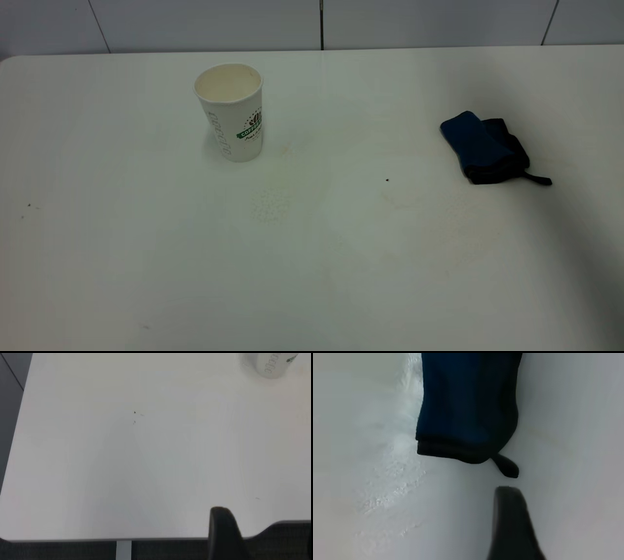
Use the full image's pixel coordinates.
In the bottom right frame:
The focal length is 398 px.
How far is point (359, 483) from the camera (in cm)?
40.3
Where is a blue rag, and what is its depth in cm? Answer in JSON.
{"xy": [470, 394], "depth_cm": 37.3}
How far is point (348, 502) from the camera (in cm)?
40.8
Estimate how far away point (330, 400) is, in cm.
38.1
